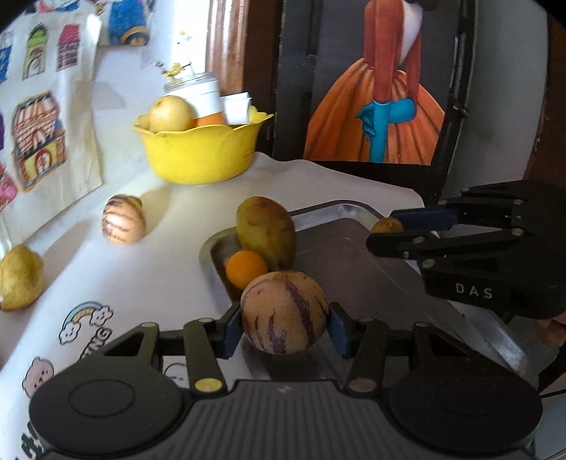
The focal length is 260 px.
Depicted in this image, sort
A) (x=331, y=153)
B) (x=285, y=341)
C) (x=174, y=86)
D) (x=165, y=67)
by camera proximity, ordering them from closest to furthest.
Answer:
(x=285, y=341), (x=174, y=86), (x=165, y=67), (x=331, y=153)

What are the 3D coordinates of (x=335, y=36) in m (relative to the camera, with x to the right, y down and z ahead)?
(0.139, -0.574, 0.542)

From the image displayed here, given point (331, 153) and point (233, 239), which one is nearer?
point (233, 239)

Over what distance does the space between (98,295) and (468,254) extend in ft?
0.91

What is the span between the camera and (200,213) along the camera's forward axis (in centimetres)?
31.0

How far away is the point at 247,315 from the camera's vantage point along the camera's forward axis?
129 mm

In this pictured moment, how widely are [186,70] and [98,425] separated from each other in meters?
0.47

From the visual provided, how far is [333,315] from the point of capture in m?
0.12

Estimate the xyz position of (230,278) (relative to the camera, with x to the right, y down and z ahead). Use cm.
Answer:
(-4.5, 2.7, 20.9)

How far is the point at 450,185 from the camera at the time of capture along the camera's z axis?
3.937 ft

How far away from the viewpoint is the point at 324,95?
649 millimetres

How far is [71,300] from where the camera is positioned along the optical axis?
179 millimetres

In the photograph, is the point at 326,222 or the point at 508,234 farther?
the point at 326,222

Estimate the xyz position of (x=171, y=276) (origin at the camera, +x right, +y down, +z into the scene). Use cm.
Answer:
(-10.5, 2.8, 22.3)

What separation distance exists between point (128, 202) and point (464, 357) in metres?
0.29

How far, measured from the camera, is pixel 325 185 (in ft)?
1.34

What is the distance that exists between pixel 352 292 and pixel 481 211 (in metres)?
0.13

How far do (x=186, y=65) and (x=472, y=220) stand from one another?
1.488 feet

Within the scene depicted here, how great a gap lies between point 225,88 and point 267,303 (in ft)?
1.45

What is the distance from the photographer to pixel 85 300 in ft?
0.60

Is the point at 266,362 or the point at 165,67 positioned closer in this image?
the point at 266,362

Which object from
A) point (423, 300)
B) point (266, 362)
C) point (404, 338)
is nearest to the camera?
point (404, 338)

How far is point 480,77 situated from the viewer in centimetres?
84.4
